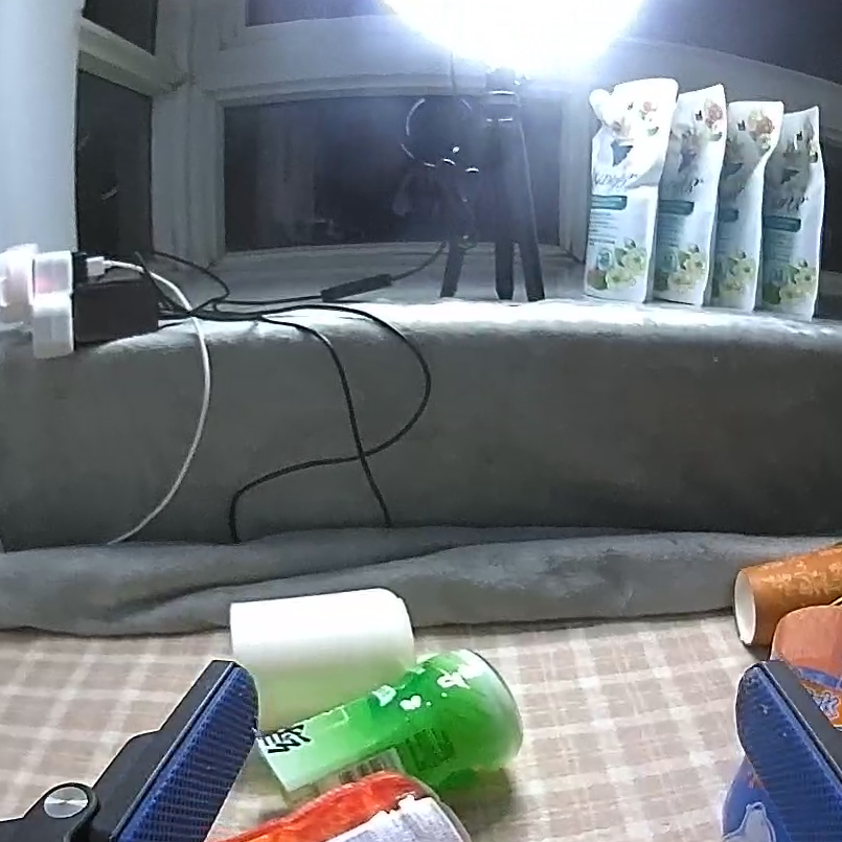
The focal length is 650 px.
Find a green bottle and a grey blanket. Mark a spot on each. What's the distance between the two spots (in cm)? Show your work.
Green bottle: at (448, 720), depth ≈ 28.0 cm
Grey blanket: at (448, 574), depth ≈ 42.3 cm
Difference in the image plane ≈ 5.0 cm
Depth difference = 42.3 - 28.0 = 14.3 cm
Total distance = √(difference in the image plane² + depth difference²) = √(5.0² + 14.3²) = 15.1 cm
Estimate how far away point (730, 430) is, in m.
0.459
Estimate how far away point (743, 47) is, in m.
1.010
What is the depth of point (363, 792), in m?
0.210
